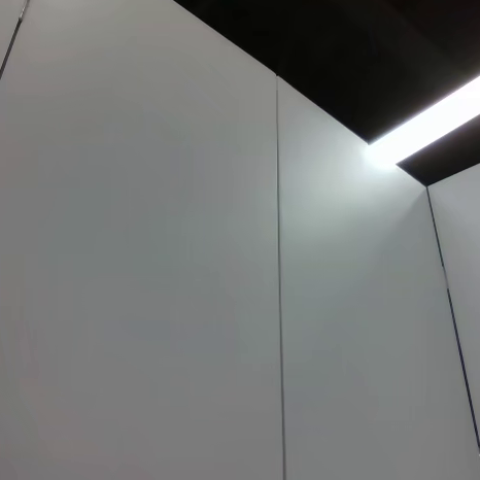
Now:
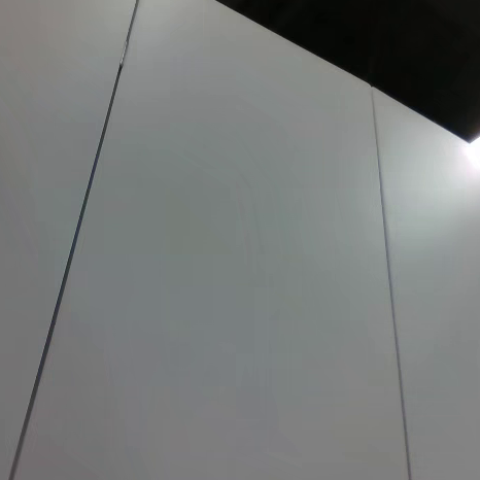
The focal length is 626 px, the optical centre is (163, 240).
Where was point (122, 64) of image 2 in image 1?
[21, 18]
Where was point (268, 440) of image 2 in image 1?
[143, 421]
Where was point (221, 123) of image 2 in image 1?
[125, 94]
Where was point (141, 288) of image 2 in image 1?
[23, 258]
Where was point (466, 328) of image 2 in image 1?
[346, 319]
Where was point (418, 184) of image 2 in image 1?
[314, 177]
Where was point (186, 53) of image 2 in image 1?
[94, 16]
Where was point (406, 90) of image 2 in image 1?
[314, 90]
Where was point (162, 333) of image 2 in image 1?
[41, 306]
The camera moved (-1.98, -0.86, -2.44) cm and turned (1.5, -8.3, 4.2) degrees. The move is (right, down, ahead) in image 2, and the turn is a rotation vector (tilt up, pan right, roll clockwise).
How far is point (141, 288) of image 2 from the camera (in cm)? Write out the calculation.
Match in image 1: (23, 258)
Lens distortion: small
Without the rotation = (23, 258) rotated by (-1.5, 8.3, -4.2) degrees = (118, 281)
Shift in x = 118 - 141 = -23 px
Pixels from centre = 118 - 163 = -45 px
Depth = (focal length * move right - pixels from centre * move ahead) / shift = (626 * (-1.98) - (-45) * (-2.44)) / (-23) = (-1239.48 - 109.8) / (-23) = -1349.28 / (-23) = 58.7 cm
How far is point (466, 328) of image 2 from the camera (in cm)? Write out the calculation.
Match in image 1: (346, 319)
Lens distortion: small
Without the rotation = (346, 319) rotated by (-1.5, 8.3, -4.2) degrees = (457, 323)
Shift in x = 457 - 466 = -9 px, too small to triangulate
Estimated depth ≈ 75.6 cm
